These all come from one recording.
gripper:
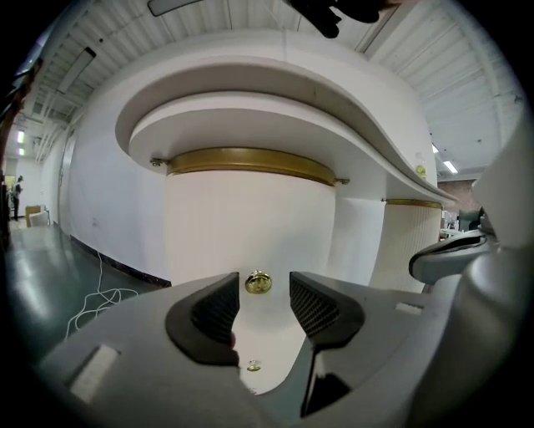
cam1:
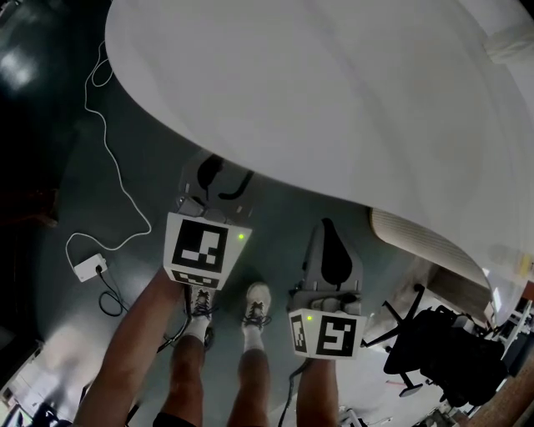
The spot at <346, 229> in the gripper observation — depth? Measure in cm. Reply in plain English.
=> I'd estimate 59.7 cm.
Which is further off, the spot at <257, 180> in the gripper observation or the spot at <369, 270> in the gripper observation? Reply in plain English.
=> That would be the spot at <369, 270> in the gripper observation.
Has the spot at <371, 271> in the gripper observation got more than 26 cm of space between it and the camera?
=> yes
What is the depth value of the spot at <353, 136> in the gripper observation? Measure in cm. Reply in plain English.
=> Estimated at 9.1 cm.
